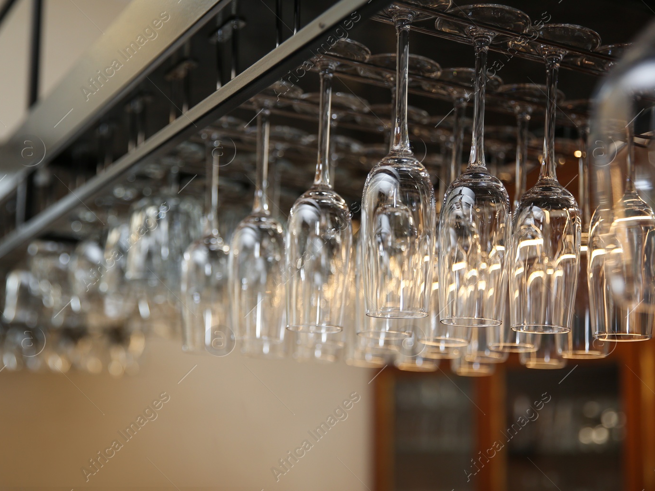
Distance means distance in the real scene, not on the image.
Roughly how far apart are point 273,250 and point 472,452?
2.81 m

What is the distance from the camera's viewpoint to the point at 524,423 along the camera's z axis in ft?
10.2

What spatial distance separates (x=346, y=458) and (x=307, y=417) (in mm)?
304

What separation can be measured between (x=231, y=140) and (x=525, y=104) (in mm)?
371

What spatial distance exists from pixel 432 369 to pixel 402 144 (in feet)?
1.65

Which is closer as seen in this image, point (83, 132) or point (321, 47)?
point (321, 47)

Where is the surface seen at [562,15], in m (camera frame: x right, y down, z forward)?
(0.20, -0.20, 0.69)

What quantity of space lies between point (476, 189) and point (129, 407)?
10.6 ft

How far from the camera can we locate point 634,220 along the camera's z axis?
1.65ft

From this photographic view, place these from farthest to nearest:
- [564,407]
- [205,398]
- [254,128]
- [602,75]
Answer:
[205,398] → [564,407] → [254,128] → [602,75]

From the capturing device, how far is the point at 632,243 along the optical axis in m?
0.50

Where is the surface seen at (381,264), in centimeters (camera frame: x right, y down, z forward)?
(4, 1, 60)

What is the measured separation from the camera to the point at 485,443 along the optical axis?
10.7ft

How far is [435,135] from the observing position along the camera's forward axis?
0.90m

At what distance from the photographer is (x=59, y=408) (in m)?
3.47

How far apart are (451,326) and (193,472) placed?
3158 millimetres

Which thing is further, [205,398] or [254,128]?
[205,398]

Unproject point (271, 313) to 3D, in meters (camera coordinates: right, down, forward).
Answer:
(-0.06, 0.07, 0.83)

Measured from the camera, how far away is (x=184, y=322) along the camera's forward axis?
96cm

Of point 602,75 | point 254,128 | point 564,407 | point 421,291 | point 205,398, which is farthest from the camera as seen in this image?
point 205,398

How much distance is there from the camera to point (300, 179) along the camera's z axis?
4.09 ft

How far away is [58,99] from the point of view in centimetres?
102

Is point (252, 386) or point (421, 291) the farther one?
point (252, 386)
